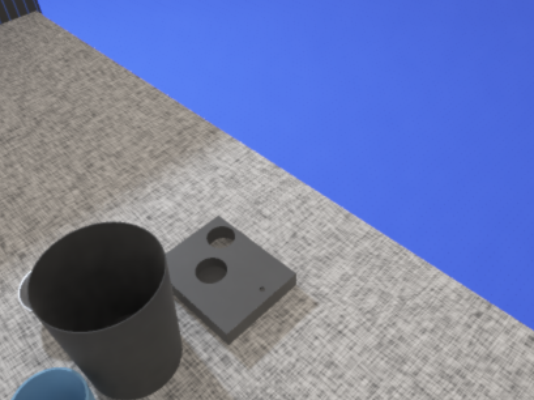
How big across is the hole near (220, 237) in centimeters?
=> 4.1
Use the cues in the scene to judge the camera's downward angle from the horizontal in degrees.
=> 45
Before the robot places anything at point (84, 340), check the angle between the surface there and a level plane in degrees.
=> 87
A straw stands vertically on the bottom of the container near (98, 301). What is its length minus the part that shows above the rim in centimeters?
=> 16.4
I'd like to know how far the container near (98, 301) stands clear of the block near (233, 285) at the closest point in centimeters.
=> 2.8
